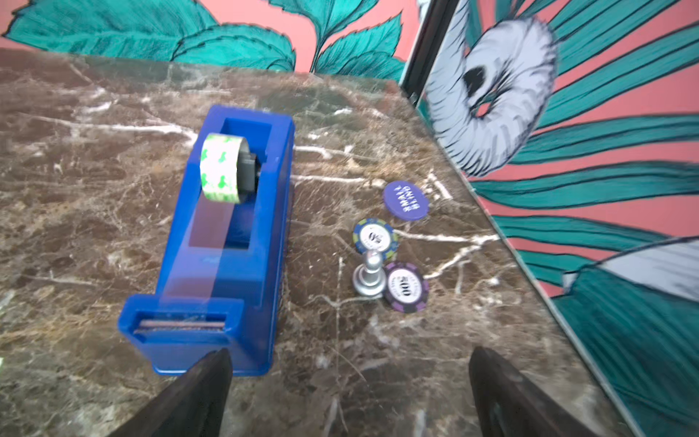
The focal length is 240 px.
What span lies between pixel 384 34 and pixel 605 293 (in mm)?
411

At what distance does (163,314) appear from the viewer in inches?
3.70

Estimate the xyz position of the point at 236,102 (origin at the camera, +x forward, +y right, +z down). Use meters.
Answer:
(0.290, -0.130, -0.134)

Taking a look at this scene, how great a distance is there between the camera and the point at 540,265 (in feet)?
0.858

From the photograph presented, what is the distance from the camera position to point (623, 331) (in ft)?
0.669

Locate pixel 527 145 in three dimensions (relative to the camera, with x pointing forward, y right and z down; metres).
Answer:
(0.276, 0.205, -0.083)

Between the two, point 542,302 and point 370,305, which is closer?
point 370,305

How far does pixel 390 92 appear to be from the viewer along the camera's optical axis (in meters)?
0.395

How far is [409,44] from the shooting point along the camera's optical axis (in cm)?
40.3

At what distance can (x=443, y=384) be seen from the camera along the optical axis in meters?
0.163

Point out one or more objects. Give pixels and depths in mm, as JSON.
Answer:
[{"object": "small silver pawn", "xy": [369, 278], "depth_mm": 176}, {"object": "blue tape dispenser", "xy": [222, 242], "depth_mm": 129}]

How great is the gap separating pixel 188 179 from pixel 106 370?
10.6cm

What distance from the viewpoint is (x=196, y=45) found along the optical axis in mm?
339

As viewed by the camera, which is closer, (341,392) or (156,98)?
(341,392)

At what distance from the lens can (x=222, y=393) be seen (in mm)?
92

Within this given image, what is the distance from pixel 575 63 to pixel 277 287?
33.4 cm

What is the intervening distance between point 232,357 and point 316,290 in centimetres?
7.4
